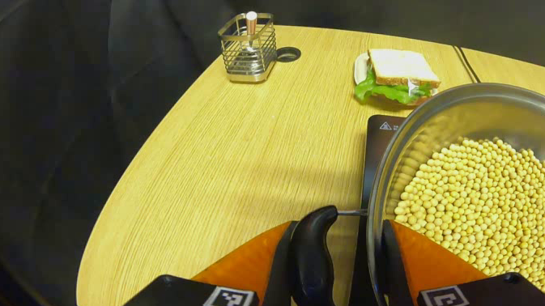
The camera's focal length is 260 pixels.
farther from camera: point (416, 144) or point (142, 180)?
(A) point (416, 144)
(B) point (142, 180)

B

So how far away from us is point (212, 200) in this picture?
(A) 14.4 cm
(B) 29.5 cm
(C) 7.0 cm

B

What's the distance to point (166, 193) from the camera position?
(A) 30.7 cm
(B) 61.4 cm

A

